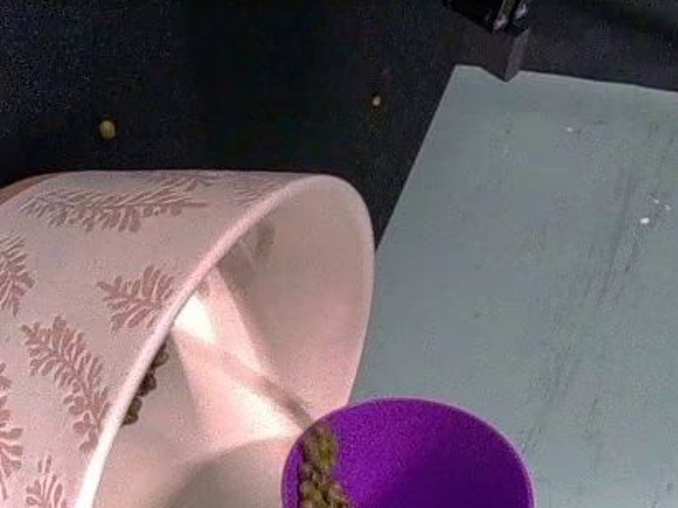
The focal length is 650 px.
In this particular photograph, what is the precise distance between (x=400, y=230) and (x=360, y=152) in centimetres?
41.3

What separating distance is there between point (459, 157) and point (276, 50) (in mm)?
566

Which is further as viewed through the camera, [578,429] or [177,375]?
[578,429]

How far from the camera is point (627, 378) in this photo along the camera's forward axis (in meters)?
0.675

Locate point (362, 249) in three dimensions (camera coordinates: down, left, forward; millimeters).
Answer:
(-1, -7, 196)

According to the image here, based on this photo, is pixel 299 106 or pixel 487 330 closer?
pixel 299 106

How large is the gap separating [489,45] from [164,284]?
139mm

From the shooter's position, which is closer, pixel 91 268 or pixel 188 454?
pixel 91 268

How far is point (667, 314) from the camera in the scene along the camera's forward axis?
68.9cm

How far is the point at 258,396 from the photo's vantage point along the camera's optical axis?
0.229 m

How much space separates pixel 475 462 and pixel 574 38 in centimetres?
66.5

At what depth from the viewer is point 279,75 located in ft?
0.921

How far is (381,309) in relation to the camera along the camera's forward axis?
0.767m

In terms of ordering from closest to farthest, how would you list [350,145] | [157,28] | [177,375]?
[157,28], [177,375], [350,145]

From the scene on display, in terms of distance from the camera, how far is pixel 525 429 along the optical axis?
2.234 ft

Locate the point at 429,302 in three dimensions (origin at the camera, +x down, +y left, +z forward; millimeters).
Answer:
(57, -106, 755)

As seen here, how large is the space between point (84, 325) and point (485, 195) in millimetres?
708

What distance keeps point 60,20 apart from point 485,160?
2.220 feet

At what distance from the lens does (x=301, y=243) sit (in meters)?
0.198

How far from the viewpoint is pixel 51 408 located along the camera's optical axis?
0.113 m

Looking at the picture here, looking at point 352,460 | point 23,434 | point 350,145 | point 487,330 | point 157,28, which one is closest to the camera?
point 23,434

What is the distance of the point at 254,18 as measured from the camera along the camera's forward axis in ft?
0.827

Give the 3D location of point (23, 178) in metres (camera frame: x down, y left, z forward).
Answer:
(-0.020, 0.083, 0.175)
